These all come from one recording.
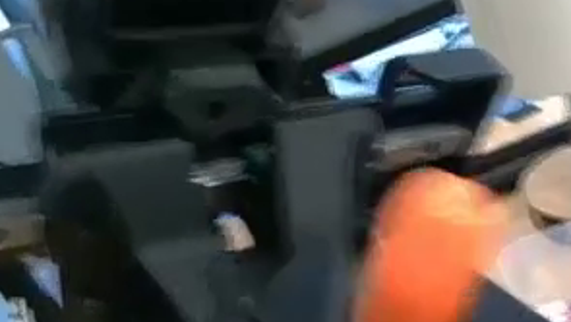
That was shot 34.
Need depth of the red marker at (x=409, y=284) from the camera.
That's 3.2 inches.
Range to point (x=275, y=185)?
Its depth is about 5.6 inches.
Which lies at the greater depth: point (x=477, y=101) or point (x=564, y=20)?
Point (x=564, y=20) is the more distant one.
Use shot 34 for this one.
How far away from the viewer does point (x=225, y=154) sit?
It's 6.3 inches away.
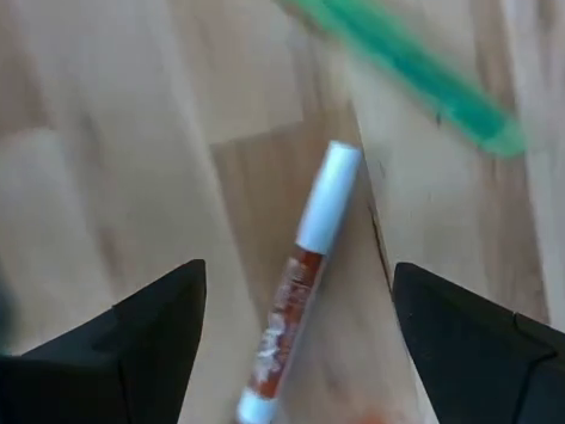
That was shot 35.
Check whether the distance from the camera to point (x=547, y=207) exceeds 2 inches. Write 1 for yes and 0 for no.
1
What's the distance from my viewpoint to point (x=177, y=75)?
Around 4.4 inches.
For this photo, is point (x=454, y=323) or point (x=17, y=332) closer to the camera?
Should be point (x=454, y=323).
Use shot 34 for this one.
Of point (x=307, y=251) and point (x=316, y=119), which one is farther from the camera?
Point (x=316, y=119), I'd say.
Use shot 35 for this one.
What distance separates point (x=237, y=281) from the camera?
I'd say 4.7 inches.
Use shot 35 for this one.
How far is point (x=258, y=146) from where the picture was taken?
The depth is 4.4 inches.
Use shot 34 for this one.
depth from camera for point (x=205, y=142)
6.1 inches, roughly.
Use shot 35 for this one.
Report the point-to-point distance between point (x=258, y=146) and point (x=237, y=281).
It's about 1.6 inches.
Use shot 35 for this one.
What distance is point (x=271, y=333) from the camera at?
Looks like 4.7 inches.
